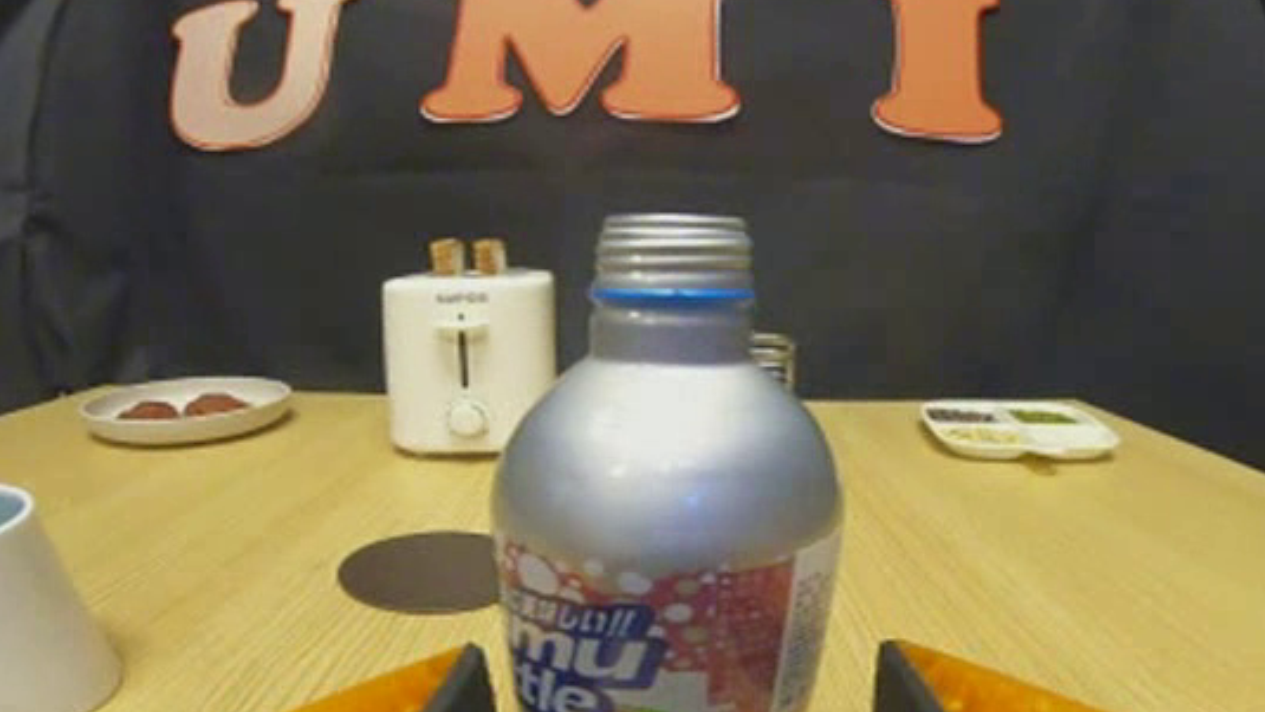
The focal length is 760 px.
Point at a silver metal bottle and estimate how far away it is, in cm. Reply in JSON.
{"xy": [667, 554], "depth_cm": 13.4}
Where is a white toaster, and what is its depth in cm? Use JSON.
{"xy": [469, 356], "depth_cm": 60.2}
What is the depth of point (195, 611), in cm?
29.3
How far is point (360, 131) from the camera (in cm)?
81.7
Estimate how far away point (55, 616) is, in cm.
19.0
